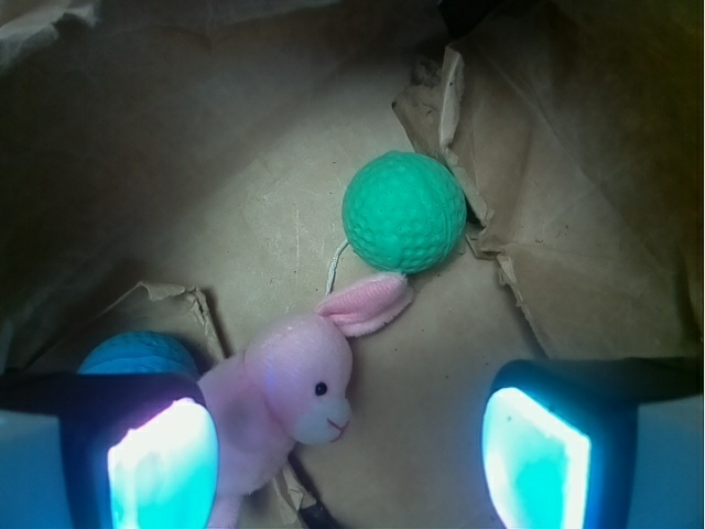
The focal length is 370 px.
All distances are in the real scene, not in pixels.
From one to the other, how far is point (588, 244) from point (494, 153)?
5.0cm

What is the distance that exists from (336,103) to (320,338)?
93 mm

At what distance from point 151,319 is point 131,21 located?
0.336ft

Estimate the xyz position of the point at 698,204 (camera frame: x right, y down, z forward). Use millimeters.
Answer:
(124, -22, 110)

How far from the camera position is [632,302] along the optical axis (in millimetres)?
126

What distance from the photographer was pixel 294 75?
0.448ft

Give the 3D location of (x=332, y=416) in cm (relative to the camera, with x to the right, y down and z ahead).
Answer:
(-0.1, 4.2, 10.4)

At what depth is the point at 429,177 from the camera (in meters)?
0.107

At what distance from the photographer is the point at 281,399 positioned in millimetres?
103

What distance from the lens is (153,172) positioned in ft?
0.441

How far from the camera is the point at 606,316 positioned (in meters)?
0.126

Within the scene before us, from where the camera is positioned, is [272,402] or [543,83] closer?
[272,402]

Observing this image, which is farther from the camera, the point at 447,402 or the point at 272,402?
the point at 447,402

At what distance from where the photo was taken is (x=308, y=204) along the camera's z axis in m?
0.144

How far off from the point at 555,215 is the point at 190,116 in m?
0.140

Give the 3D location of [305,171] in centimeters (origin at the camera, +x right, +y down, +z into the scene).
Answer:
(-1.2, -3.9, 14.5)

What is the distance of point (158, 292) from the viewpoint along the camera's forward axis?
128mm

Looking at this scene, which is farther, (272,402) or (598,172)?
(598,172)

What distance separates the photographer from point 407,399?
0.445ft

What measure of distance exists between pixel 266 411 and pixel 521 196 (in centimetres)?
11.6

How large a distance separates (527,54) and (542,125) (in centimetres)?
2.6
